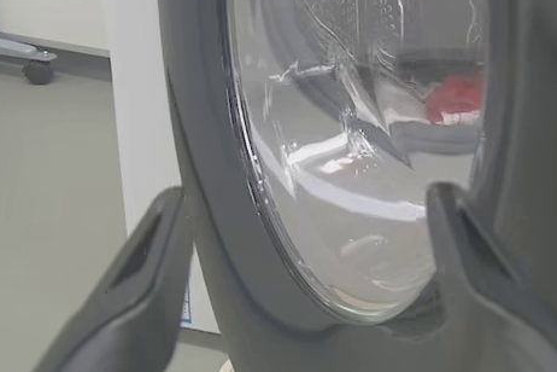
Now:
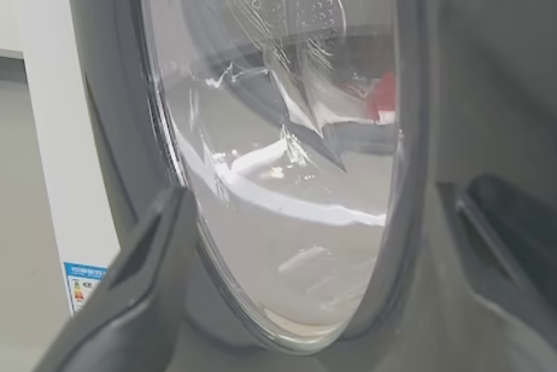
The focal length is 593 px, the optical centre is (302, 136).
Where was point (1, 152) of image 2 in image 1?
[66, 140]
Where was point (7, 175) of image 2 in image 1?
[72, 162]
